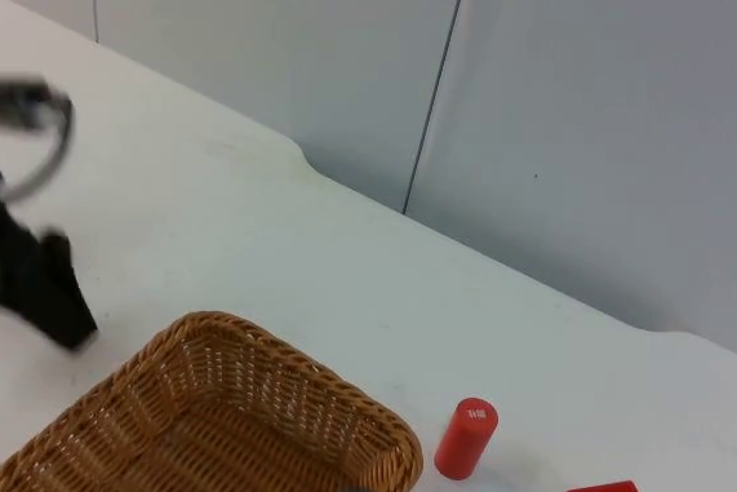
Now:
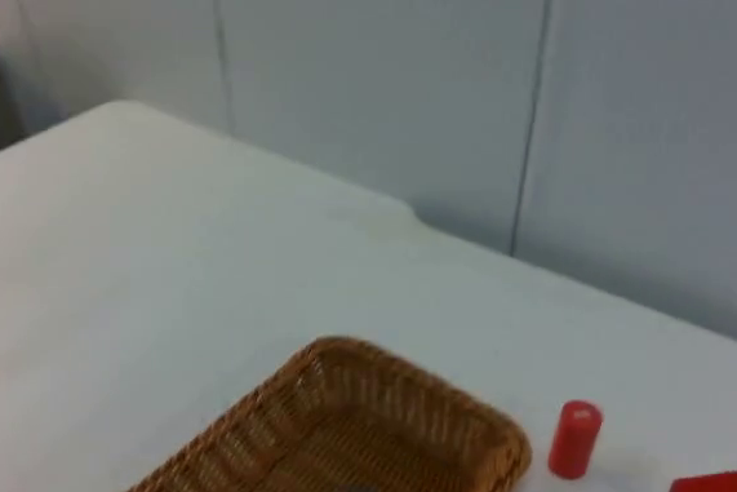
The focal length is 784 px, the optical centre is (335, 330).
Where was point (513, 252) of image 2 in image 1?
[406, 209]
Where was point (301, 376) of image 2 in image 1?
[165, 360]
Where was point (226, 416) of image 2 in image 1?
[70, 413]
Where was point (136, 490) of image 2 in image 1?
out of view
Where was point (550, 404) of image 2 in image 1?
[440, 392]
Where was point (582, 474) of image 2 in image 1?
[470, 474]
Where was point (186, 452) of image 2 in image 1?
[17, 462]
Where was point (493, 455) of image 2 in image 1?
[381, 459]
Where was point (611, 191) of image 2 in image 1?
[514, 154]
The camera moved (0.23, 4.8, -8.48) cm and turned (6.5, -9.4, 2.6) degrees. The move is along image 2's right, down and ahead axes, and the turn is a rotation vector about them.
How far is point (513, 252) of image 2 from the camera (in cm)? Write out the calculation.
Same point in image 1: (406, 209)
Lens distortion: small
Corrected for the turn = (406, 209) rotated by (-6.5, 9.4, -2.6) degrees = (534, 291)
Parallax in y = 291 - 252 = 39 px
Pixels from centre = 291 - 330 = -39 px
Depth = (focal length * move down - pixels from centre * move ahead) / parallax = (784 * 4.8 - (-39) * (-8.48)) / 39 = (3763.2 - 330.72) / 39 = 3432.48 / 39 = 88.0 cm
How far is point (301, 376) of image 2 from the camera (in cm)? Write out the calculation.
Same point in image 1: (165, 360)
Lens distortion: small
Corrected for the turn = (165, 360) rotated by (-6.5, 9.4, -2.6) degrees = (299, 453)
Parallax in y = 453 - 376 = 77 px
Pixels from centre = 453 - 330 = 123 px
Depth = (focal length * move down - pixels from centre * move ahead) / parallax = (784 * 4.8 - 123 * (-8.48)) / 77 = (3763.2 - (-1043.04)) / 77 = 4806.24 / 77 = 62.4 cm
